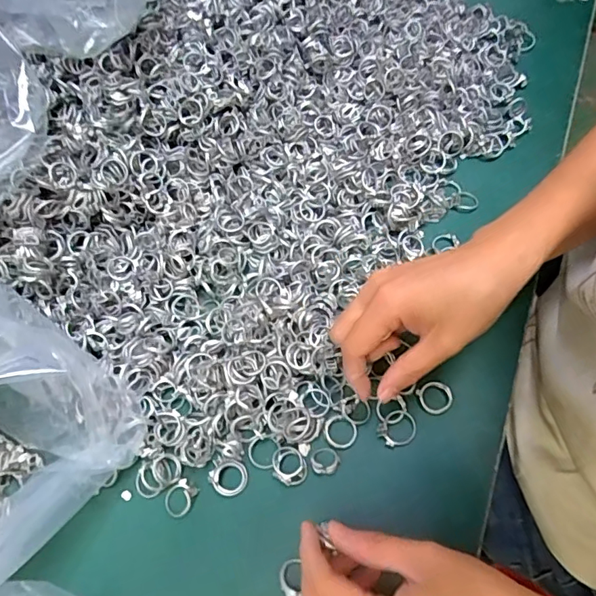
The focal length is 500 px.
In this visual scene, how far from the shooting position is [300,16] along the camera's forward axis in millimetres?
492

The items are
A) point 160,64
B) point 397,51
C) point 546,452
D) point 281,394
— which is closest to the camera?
point 281,394

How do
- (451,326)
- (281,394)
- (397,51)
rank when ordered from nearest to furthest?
(451,326) → (281,394) → (397,51)

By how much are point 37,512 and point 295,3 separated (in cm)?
48.6

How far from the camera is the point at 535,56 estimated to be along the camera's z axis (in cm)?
50.6

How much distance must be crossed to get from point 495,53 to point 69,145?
414 millimetres

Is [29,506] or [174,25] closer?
[29,506]

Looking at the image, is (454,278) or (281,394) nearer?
(454,278)

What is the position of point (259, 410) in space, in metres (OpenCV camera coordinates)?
(-0.026, 0.076, 0.340)

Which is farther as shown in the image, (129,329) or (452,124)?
(452,124)

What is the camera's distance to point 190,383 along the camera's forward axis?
0.355 metres

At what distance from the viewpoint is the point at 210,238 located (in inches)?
15.87

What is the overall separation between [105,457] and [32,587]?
83mm

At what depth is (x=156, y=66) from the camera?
0.427 m

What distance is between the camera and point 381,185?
430 millimetres

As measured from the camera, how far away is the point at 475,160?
450mm

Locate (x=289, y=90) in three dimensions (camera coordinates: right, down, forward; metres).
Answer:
(-0.008, -0.192, 0.462)

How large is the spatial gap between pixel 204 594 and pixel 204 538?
31mm

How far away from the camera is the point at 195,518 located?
1.062 feet

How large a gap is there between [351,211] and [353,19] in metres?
0.233

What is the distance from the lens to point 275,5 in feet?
1.578

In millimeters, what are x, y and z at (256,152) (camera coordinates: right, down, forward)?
(-38, -133, 453)

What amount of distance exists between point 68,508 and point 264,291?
0.191 metres
